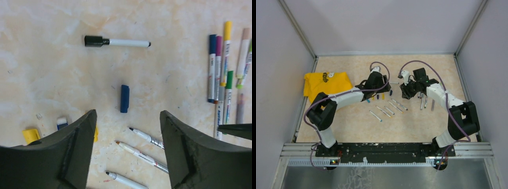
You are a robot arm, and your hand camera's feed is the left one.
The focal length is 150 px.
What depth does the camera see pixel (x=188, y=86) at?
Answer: Approximately 29.5 centimeters
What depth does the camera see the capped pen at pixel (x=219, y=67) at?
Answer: Approximately 31.6 centimeters
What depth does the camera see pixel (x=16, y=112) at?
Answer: Approximately 18.2 centimeters
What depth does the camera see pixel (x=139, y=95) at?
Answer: Approximately 25.1 centimeters
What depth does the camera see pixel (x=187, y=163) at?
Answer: Approximately 8.2 centimeters
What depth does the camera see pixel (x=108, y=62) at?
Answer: Approximately 22.9 centimeters
